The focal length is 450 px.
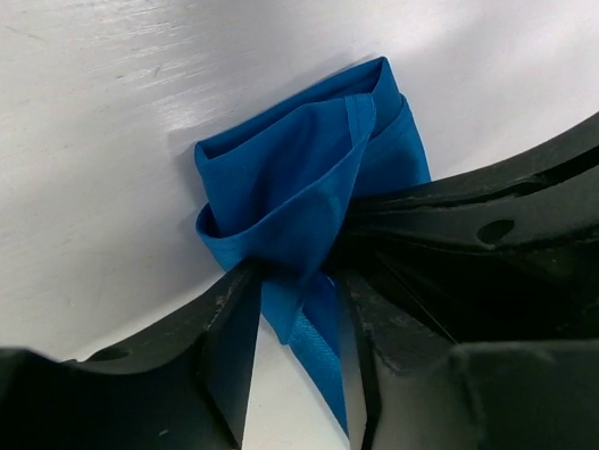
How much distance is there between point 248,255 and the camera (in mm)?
142

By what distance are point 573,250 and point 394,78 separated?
99mm

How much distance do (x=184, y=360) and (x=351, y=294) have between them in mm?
48

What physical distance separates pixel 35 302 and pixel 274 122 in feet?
0.291

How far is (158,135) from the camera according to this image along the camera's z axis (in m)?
0.130

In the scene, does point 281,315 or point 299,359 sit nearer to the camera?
point 281,315

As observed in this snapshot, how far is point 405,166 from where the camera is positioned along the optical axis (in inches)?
6.41

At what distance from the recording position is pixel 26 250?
123 mm

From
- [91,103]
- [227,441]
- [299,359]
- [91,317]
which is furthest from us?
[299,359]

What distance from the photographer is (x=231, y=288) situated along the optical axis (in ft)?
0.372

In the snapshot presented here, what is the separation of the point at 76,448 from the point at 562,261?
8.6 cm

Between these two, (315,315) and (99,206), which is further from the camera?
(315,315)

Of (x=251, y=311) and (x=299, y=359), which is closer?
(x=251, y=311)

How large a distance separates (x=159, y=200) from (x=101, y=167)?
0.063 feet

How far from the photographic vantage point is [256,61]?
0.137 meters

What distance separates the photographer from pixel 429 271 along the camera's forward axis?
121mm

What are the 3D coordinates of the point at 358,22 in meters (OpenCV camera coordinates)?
(0.020, -0.070, 0.150)

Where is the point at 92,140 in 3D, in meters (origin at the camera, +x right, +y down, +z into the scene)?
(-0.056, -0.023, 0.121)

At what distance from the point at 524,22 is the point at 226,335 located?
0.193 metres

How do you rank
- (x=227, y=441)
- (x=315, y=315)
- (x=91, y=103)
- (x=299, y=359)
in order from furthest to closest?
(x=299, y=359) → (x=315, y=315) → (x=91, y=103) → (x=227, y=441)

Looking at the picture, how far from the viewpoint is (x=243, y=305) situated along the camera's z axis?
11.4 centimetres

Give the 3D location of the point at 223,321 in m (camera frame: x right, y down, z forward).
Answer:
(-0.016, 0.020, 0.092)

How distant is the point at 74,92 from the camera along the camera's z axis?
0.376 ft
